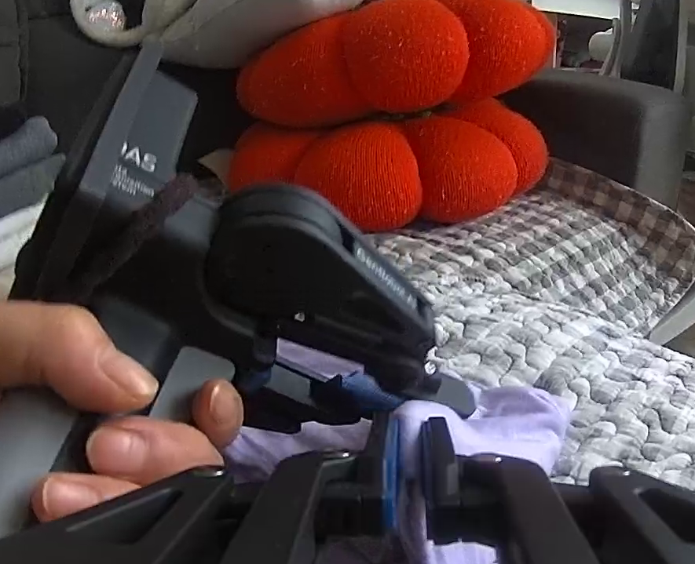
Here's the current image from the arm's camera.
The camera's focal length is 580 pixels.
Which is nearest the camera out of the surface at [320, 264] and the surface at [42, 489]?
the surface at [42, 489]
Is the surface at [496, 325] further back in the scene than the surface at [71, 233]? Return a boolean.
true
Taking 0.2 metres as the threshold, is the surface at [104, 394] beyond it from the camera? Return a boolean.
false
For my depth test, please say which of the surface at [256, 281] and the surface at [121, 369] is the farther object.
the surface at [256, 281]
